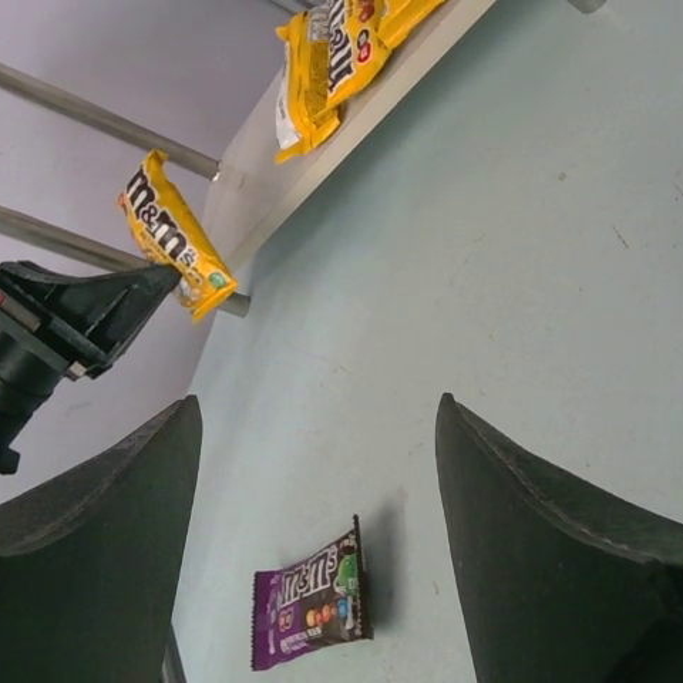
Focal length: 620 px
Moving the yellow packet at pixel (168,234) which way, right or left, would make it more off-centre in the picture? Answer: left
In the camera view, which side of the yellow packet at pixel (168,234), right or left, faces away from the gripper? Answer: left
